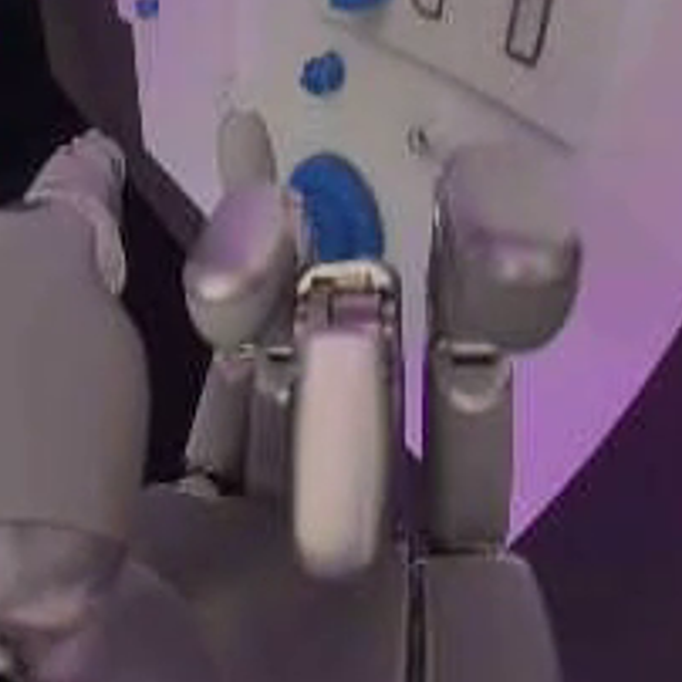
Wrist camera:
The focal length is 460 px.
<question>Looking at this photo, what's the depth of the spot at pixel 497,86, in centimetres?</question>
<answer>14.5 cm</answer>
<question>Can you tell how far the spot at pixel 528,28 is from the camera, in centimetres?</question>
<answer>12.9 cm</answer>
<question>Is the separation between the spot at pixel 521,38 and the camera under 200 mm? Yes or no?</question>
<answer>Yes</answer>
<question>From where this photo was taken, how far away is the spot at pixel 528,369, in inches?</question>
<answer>7.6 in</answer>
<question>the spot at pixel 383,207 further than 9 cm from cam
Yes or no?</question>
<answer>Yes</answer>
